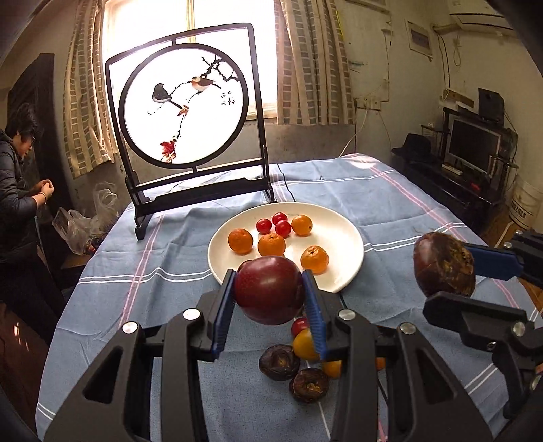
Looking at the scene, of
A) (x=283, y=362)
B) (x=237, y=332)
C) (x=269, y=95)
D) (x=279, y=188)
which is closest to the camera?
(x=283, y=362)

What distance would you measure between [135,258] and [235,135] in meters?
0.355

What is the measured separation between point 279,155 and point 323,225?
885mm

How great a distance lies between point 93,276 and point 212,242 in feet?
0.957

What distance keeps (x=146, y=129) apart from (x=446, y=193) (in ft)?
4.124

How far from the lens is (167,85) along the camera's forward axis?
1.122 feet

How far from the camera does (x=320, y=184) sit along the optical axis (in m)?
0.587

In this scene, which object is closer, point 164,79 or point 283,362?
point 283,362

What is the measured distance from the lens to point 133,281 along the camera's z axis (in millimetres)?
320

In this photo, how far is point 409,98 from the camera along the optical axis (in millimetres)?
1006

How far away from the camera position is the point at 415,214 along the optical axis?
1.351 feet

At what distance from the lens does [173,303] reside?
282 millimetres

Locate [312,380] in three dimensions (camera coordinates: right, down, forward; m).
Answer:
(0.045, 0.161, 0.167)

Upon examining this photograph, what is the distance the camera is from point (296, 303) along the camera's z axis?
0.100 meters

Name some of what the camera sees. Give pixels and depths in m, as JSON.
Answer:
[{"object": "dark red smooth fruit", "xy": [269, 289], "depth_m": 0.095}]

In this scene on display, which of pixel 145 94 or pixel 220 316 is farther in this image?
pixel 145 94

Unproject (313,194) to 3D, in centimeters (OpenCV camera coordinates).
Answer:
(11.8, -7.5, 53.5)

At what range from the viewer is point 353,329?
0.066 meters
